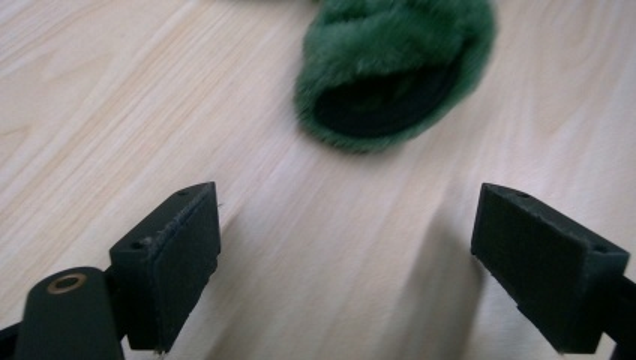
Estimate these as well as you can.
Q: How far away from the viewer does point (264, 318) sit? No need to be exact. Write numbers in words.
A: Ten centimetres.
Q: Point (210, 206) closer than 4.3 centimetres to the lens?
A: No.
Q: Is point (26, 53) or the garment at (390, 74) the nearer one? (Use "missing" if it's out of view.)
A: The garment at (390, 74).
